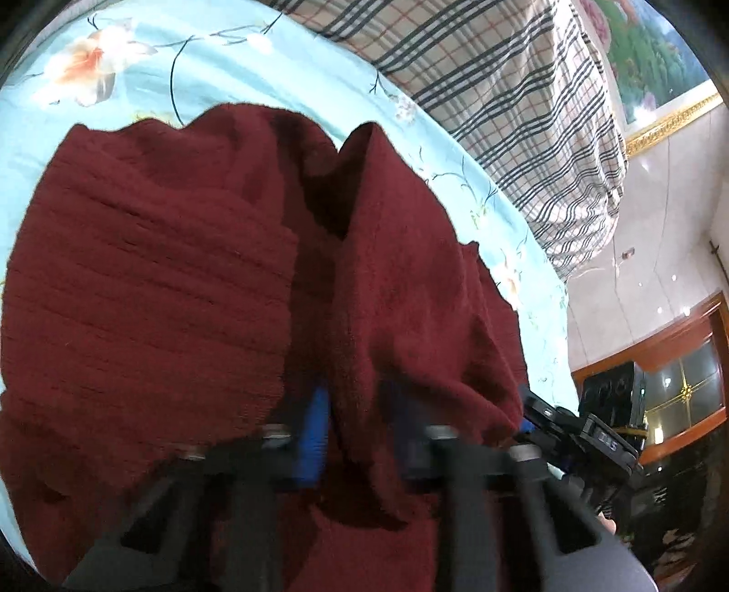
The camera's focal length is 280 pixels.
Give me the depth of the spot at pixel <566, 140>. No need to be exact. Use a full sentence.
In camera coordinates, the spot at pixel <566, 140> has a depth of 35 cm.
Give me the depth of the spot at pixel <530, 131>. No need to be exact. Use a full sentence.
In camera coordinates, the spot at pixel <530, 131> has a depth of 33 cm.
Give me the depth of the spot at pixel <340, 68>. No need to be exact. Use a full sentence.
In camera coordinates, the spot at pixel <340, 68> has a depth of 22 cm.
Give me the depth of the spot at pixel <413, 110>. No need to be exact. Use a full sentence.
In camera coordinates, the spot at pixel <413, 110> has a depth of 29 cm.
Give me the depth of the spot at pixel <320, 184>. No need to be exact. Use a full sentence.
In camera coordinates, the spot at pixel <320, 184> has a depth of 15 cm.
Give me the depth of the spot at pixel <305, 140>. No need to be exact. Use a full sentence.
In camera coordinates, the spot at pixel <305, 140> has a depth of 15 cm.
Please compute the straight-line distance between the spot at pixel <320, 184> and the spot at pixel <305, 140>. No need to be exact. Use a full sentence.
A straight line from the spot at pixel <320, 184> to the spot at pixel <305, 140> would be 3 cm long.
